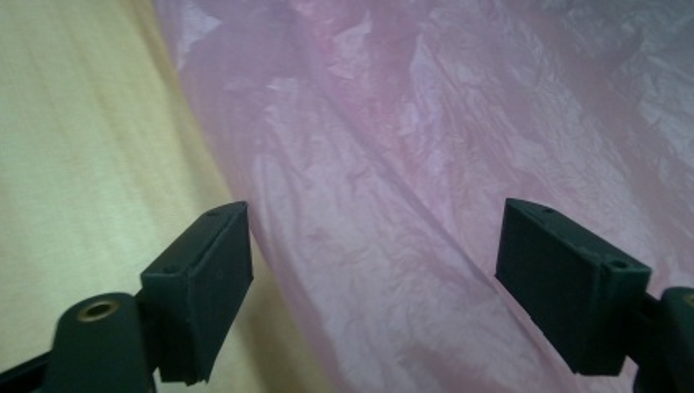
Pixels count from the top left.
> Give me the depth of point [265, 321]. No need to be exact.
14 cm
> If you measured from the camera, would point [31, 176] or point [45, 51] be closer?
point [31, 176]
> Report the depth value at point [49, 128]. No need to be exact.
16 cm
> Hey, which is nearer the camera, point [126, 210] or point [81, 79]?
point [126, 210]
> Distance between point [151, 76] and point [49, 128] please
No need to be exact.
5 cm
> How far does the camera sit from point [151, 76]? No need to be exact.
18 cm
